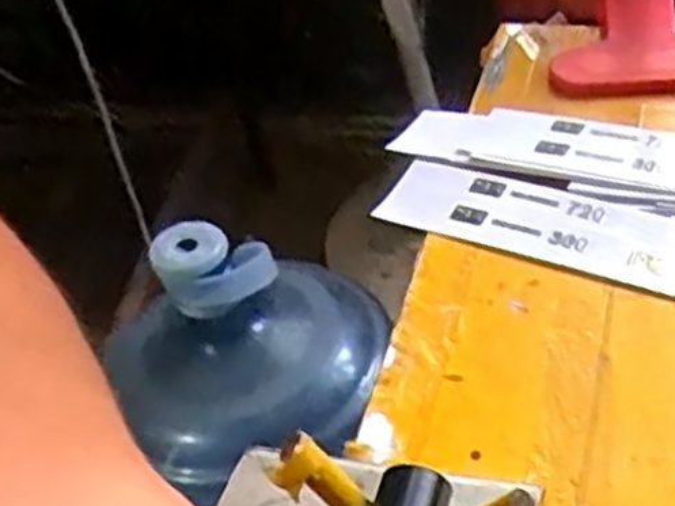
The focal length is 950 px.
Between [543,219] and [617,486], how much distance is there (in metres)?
0.107

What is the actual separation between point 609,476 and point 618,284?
7.2 centimetres

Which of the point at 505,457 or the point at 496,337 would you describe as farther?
the point at 496,337

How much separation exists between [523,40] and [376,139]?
119.1 centimetres

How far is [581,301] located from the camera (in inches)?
11.21

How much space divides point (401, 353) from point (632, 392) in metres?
0.071

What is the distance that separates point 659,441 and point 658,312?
0.049 meters

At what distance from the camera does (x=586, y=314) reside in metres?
0.281

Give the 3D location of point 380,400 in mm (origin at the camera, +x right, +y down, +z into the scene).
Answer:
(13, 42, 274)

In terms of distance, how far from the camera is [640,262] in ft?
0.941

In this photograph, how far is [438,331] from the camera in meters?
0.288

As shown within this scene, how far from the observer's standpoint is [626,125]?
33.8 cm

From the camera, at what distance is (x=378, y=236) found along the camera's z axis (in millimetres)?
1385

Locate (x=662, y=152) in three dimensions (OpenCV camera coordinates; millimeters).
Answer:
(112, -36, 318)

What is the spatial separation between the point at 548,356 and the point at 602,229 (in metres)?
0.056

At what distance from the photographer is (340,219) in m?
1.448

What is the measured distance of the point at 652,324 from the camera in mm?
272

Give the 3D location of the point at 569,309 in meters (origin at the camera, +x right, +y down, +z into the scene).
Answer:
(0.071, 0.017, 0.284)

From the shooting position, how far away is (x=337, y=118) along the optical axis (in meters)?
1.612
